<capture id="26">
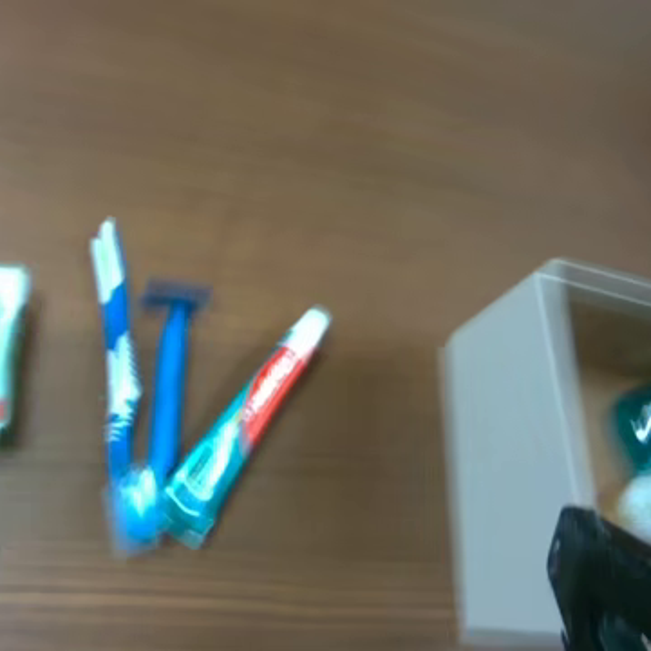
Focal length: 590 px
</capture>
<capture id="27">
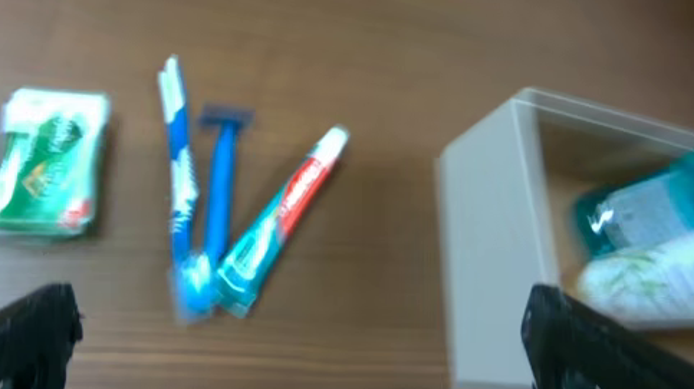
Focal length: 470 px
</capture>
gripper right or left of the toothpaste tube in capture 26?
right
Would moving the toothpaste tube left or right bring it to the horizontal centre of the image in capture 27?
right
